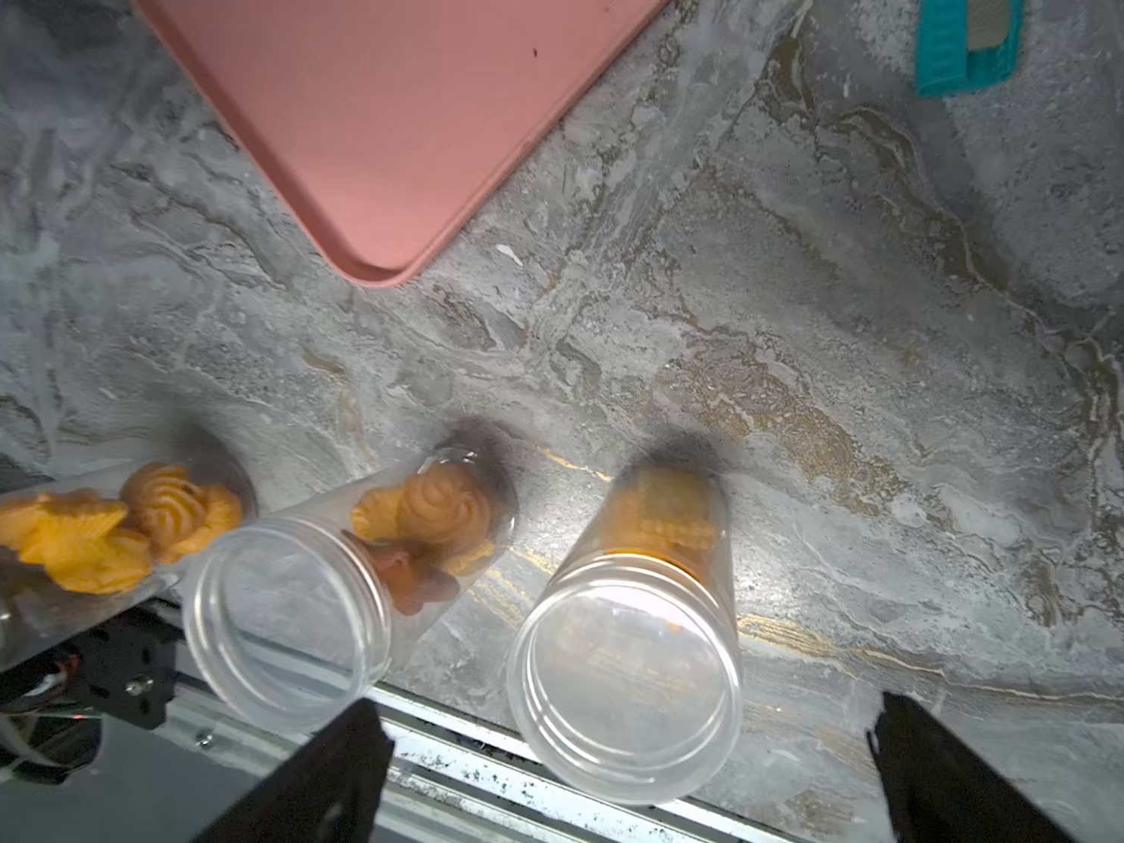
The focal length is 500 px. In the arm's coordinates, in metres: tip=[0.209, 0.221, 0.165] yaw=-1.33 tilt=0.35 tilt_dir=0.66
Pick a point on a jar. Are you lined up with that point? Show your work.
Jar: pixel (299, 591)
Spot straight below the gripper: (663, 619)
Error right in the image ≈ -0.111 m
Error up in the image ≈ 0.000 m
Image right, in the arm's axes = (cos(yaw), sin(yaw)) = (cos(-1.33), sin(-1.33)) = (0.238, -0.971)
Image up, in the arm's axes = (-sin(yaw), cos(yaw)) = (0.971, 0.238)
Move = error right · image right + error up · image up = -0.111 · (0.238, -0.971) + 0.000 · (0.971, 0.238) = (-0.026, 0.108) m
Goal = tip + move = (0.209, 0.221) + (-0.026, 0.108) = (0.183, 0.329) m
Length of the move = √((-0.026)² + 0.108²) = 0.111 m
Lined up (within 0.02 m)? 0.111 ≥ 0.02, so no
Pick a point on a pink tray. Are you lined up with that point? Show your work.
Pink tray: pixel (384, 104)
Spot straight below the gripper: (663, 619)
Error right in the image ≈ -0.145 m
Error up in the image ≈ 0.177 m
Image right, in the arm's axes = (cos(yaw), sin(yaw)) = (cos(-1.33), sin(-1.33)) = (0.238, -0.971)
Image up, in the arm's axes = (-sin(yaw), cos(yaw)) = (0.971, 0.238)
Move = error right · image right + error up · image up = -0.145 · (0.238, -0.971) + 0.177 · (0.971, 0.238) = (0.137, 0.183) m
Goal = tip + move = (0.209, 0.221) + (0.137, 0.183) = (0.346, 0.404) m
Length of the move = √(0.137² + 0.183²) = 0.229 m
Lined up (within 0.02 m)? 0.229 ≥ 0.02, so no
